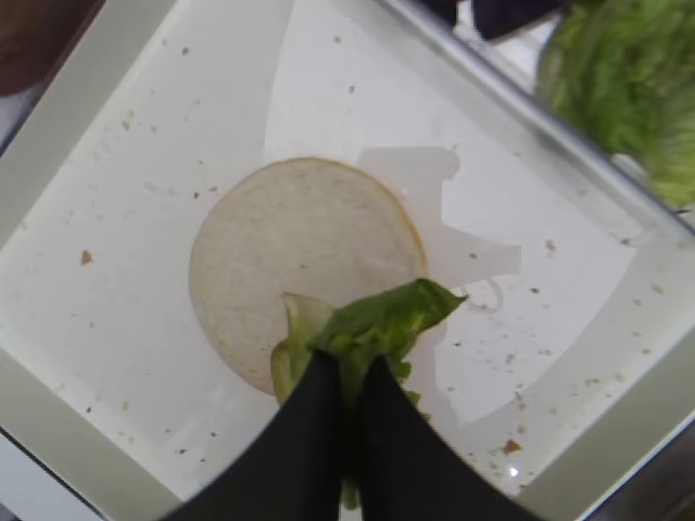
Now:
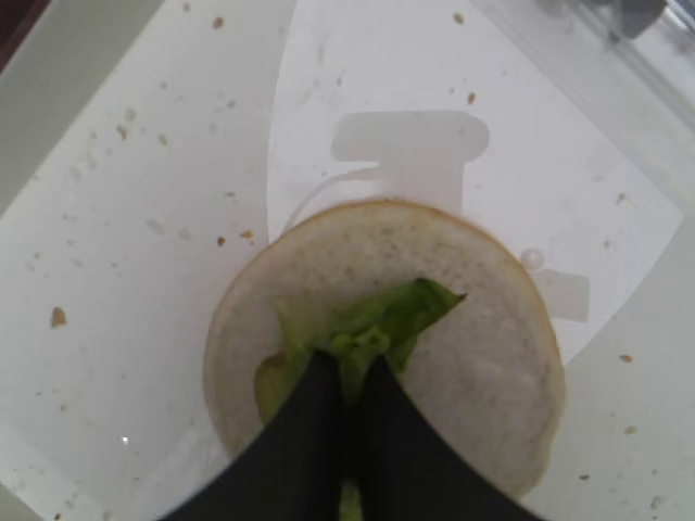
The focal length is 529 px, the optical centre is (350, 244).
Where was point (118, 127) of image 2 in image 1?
[123, 122]
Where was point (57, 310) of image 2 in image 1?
[85, 252]
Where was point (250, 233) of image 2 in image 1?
[216, 188]
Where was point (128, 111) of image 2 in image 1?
[129, 111]
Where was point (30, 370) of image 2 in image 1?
[67, 298]
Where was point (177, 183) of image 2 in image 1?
[164, 158]
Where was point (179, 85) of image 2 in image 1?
[163, 92]
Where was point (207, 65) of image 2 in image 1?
[181, 78]
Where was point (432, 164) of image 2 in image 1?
[331, 133]
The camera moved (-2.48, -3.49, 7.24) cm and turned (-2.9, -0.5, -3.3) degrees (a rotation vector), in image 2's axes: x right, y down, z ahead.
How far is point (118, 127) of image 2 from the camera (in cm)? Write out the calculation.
Same point in image 1: (123, 122)
Lens distortion: small
Corrected for the turn = (123, 122) rotated by (2.9, 0.5, 3.3) degrees = (134, 81)
Shift in y = 81 - 127 = -46 px
Pixels from centre = 81 - 244 = -163 px
Depth = (focal length * move down - pixels from centre * move ahead) / shift = (529 * (-3.49) - (-163) * 7.24) / (-46) = (-1846.21 - (-1180.12)) / (-46) = -666.09 / (-46) = 14.5 cm
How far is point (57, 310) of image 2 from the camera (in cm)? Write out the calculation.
Same point in image 1: (85, 252)
Lens distortion: small
Corrected for the turn = (85, 252) rotated by (2.9, 0.5, 3.3) degrees = (91, 210)
Shift in y = 210 - 310 = -100 px
Pixels from centre = 210 - 244 = -34 px
Depth = (focal length * move down - pixels from centre * move ahead) / shift = (529 * (-3.49) - (-34) * 7.24) / (-100) = (-1846.21 - (-246.16)) / (-100) = -1600.05 / (-100) = 16.0 cm
